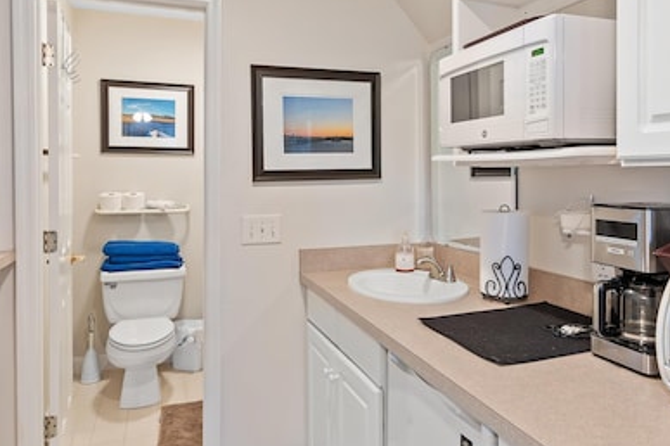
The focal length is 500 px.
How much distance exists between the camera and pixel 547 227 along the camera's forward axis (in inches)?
65.4

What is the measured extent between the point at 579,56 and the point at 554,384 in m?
0.76

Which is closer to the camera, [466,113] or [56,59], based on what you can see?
[466,113]

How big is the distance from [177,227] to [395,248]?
173 cm

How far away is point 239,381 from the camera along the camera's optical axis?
2150mm

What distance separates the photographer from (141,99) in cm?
327

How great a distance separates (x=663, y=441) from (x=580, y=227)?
2.57 feet

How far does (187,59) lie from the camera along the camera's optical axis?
3.35m

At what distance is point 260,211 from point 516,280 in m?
1.05

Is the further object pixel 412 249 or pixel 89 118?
pixel 89 118

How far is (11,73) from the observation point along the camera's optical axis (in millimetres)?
1773

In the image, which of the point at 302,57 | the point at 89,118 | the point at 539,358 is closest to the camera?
the point at 539,358

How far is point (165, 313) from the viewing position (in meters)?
3.20

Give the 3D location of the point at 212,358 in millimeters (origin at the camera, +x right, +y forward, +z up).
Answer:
(-491, 2102, -541)

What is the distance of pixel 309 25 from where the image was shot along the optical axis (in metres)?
2.10

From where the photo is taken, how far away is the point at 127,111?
324 centimetres

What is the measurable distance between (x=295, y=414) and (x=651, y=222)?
66.1 inches

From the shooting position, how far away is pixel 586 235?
1503mm

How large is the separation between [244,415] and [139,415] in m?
0.95

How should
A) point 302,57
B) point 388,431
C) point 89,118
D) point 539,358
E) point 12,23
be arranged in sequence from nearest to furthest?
point 539,358 → point 388,431 → point 12,23 → point 302,57 → point 89,118

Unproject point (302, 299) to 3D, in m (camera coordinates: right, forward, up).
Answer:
(-0.14, 2.20, -0.32)

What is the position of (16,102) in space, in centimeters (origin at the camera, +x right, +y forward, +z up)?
(-111, 178, 43)

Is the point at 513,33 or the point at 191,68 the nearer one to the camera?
the point at 513,33
